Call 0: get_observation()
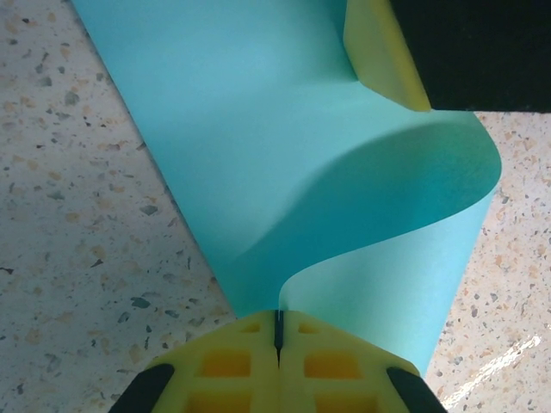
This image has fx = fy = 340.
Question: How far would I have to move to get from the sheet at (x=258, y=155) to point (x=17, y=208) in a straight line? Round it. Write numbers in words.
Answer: Seven centimetres.

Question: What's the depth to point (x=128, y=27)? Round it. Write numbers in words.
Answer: Nine centimetres.

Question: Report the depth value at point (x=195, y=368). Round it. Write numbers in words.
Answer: Six centimetres.

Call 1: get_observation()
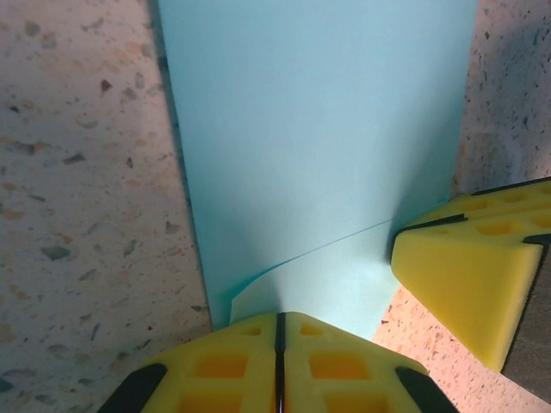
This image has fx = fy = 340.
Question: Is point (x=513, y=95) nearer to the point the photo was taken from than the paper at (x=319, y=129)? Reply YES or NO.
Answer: NO.

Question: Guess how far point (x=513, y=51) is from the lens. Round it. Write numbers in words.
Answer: Twelve centimetres.

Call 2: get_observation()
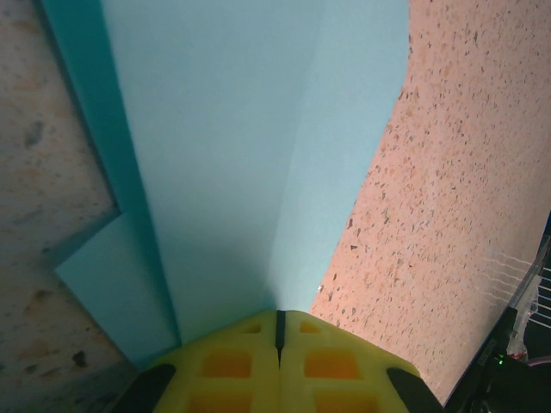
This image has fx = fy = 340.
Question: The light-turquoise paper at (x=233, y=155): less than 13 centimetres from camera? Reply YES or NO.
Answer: YES.

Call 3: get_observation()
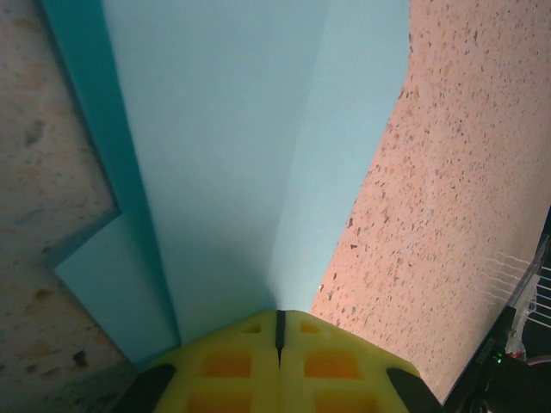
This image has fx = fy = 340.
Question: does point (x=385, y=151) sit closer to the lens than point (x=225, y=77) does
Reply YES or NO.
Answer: NO.

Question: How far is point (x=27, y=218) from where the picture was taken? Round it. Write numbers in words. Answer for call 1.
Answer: Six centimetres.

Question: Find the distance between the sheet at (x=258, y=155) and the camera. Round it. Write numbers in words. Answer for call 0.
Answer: Ten centimetres.

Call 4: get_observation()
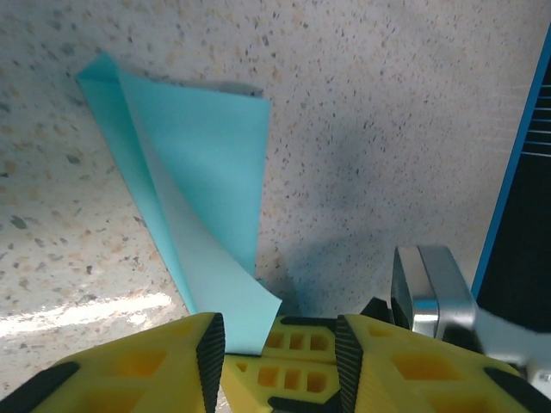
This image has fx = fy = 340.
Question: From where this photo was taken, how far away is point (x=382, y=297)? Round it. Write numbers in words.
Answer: Thirty-one centimetres.

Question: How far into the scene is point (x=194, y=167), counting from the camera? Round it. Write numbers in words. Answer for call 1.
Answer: Seven centimetres.

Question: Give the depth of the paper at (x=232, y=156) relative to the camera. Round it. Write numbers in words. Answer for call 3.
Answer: Seven centimetres.

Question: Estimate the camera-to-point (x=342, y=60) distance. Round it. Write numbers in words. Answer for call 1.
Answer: Eight centimetres.

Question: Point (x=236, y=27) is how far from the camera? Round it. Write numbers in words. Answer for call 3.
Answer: Six centimetres.

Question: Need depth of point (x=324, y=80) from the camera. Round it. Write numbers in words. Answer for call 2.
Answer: Eight centimetres.

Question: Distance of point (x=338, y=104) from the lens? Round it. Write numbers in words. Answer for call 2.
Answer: Nine centimetres.

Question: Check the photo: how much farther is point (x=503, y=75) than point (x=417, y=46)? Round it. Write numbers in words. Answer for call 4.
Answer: Fourteen centimetres.

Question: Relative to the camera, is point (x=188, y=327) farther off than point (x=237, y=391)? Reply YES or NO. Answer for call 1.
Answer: YES.

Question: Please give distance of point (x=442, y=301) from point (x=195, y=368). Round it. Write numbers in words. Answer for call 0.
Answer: Eight centimetres.

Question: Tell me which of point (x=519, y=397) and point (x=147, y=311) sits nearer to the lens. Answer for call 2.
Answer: Point (x=147, y=311).

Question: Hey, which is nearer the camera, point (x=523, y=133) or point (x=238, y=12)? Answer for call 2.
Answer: Point (x=238, y=12).

